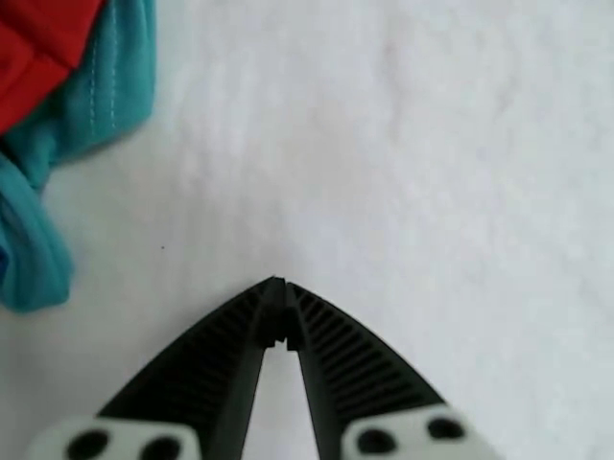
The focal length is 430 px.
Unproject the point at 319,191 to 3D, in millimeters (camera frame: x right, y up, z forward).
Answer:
(4, 12, 127)

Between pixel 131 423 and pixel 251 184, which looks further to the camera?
pixel 251 184

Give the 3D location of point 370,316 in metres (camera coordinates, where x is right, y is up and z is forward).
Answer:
(0.019, -0.026, 0.130)

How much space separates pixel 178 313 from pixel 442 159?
92 mm

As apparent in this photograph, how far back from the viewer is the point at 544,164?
0.121 m

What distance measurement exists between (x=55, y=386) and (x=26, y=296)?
0.038 metres

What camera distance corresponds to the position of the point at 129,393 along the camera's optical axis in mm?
86

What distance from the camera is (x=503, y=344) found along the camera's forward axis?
12.7 centimetres

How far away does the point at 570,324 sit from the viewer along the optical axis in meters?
0.125

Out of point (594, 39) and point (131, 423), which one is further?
point (594, 39)

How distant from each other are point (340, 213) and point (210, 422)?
0.068 meters

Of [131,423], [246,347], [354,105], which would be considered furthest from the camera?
[354,105]

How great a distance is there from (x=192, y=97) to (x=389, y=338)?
0.303 feet

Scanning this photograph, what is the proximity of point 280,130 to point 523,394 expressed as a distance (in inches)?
4.14

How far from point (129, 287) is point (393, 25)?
11.0cm

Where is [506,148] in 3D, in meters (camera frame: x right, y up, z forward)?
(0.056, 0.023, 0.122)

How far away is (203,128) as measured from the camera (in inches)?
5.03

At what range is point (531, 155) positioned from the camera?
121mm

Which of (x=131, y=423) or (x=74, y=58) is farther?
(x=74, y=58)

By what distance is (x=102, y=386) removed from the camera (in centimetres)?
14.0

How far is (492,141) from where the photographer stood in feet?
0.399

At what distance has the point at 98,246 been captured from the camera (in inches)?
5.31

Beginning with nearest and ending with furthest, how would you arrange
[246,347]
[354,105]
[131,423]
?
1. [131,423]
2. [246,347]
3. [354,105]
